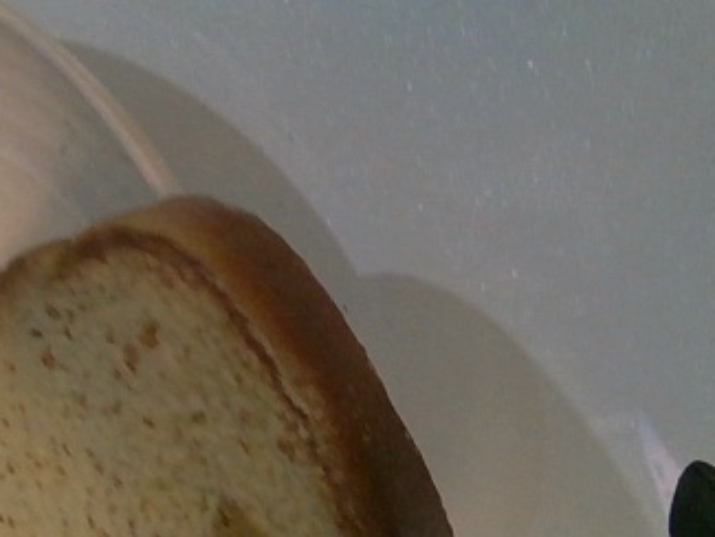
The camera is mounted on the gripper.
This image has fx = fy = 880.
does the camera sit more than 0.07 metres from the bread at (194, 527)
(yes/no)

Yes.

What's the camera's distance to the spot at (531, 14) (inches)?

6.4 inches.

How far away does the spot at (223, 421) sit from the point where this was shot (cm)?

12.5 centimetres.

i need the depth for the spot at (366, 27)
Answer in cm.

17.4 centimetres.

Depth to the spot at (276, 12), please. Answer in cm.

18.1 centimetres.

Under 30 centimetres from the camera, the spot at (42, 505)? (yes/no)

Yes.

